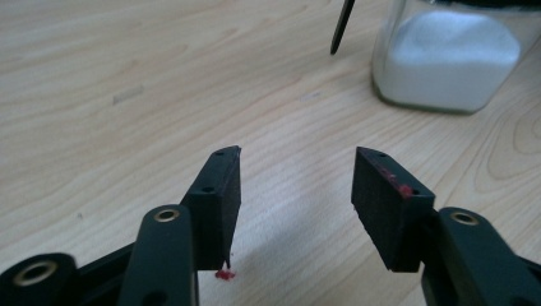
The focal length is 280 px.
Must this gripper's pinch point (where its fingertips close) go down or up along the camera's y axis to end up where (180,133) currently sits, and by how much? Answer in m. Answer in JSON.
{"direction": "up", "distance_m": 0.020}

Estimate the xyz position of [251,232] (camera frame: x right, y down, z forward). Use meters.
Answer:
(-0.009, 0.037, 0.128)

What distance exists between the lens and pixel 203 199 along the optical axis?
0.231 ft

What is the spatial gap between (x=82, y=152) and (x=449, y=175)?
20.6 cm

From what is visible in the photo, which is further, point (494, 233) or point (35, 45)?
point (35, 45)

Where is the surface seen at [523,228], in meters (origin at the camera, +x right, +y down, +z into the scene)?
(0.118, 0.035, 0.129)

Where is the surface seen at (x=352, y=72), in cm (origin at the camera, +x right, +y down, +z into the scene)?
(6.2, -6.2, 21.0)

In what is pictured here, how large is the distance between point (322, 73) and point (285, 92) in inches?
1.45

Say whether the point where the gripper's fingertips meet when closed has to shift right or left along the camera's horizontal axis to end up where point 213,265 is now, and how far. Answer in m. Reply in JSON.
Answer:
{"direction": "left", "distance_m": 0.025}

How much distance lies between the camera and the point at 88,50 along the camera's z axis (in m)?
0.230

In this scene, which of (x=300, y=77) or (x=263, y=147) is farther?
(x=300, y=77)

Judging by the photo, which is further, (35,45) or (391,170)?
(35,45)

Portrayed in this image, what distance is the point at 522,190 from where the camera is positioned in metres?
0.142

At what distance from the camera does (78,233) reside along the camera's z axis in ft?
0.417

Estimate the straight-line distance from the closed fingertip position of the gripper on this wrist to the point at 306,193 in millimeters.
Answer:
32

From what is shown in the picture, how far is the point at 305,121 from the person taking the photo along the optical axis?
0.574ft

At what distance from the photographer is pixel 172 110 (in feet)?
0.597

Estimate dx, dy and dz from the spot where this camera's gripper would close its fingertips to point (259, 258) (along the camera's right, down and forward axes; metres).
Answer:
(-0.014, 0.038, 0.007)

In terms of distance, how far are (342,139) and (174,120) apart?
0.105m

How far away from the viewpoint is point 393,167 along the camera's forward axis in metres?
0.084

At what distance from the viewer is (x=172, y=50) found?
0.753 feet

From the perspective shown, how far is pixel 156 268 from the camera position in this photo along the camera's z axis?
50 mm

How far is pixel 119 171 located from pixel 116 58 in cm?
12.0

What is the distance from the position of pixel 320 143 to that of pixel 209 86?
92 mm

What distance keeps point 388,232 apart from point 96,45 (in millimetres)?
267

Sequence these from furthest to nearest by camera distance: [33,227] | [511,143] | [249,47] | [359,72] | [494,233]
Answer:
[249,47]
[359,72]
[511,143]
[33,227]
[494,233]

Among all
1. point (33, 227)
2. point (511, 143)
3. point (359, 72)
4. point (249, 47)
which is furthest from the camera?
point (249, 47)
